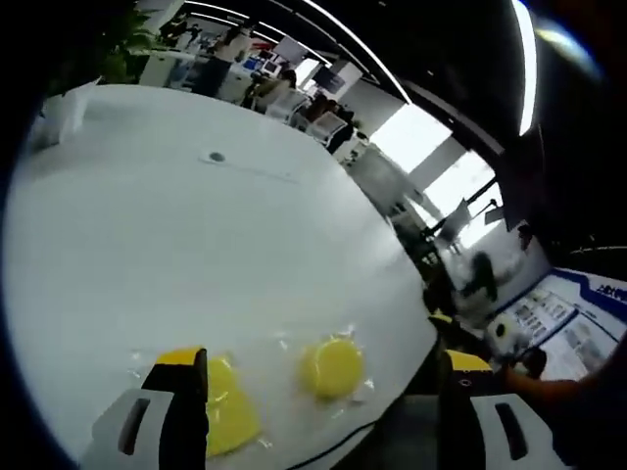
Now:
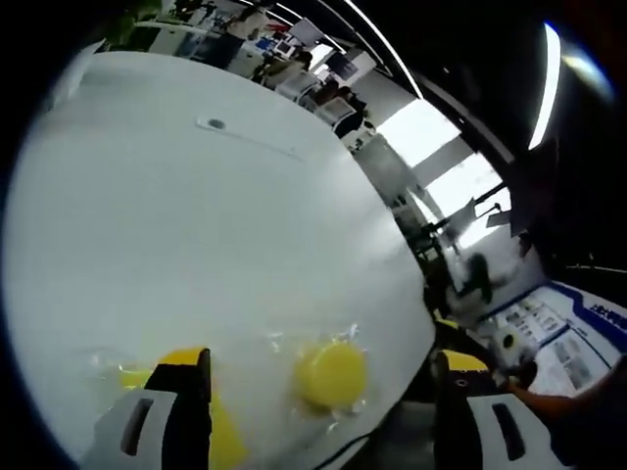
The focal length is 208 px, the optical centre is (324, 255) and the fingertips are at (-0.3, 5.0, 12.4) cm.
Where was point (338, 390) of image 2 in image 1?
[338, 382]
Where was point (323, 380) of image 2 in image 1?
[324, 373]
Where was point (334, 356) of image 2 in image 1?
[332, 352]
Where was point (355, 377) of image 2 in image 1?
[353, 370]
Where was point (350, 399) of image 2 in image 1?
[350, 390]
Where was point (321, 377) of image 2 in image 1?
[322, 371]
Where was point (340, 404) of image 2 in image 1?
[342, 395]
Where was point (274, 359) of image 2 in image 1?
[283, 357]
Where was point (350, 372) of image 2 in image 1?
[348, 364]
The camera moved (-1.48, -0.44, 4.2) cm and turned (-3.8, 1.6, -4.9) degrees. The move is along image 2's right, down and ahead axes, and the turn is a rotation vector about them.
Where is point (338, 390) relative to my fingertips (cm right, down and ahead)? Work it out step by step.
Match in image 1: (338, 382)
Lens distortion: too large to triangulate
Depth ≈ 17.6 cm
Right of the camera ≈ 1.4 cm
Down from the camera ≈ 13.4 cm
From the fingertips = (right, down, depth) − fingertips = (1.4, 13.4, 17.6) − (-0.3, 5.0, 12.4) = (1.7, 8.4, 5.2) cm
Is that point where the fingertips would close? no
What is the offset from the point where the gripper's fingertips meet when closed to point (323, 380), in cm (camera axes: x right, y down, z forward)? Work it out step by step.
Match in image 1: (324, 373)
Lens distortion: too large to triangulate
Depth ≈ 17.3 cm
Right of the camera ≈ -0.1 cm
Down from the camera ≈ 11.9 cm
From the fingertips = (right, down, depth) − fingertips = (-0.1, 11.9, 17.3) − (-0.3, 5.0, 12.4) = (0.2, 6.9, 4.9) cm
Is that point where the fingertips would close? no
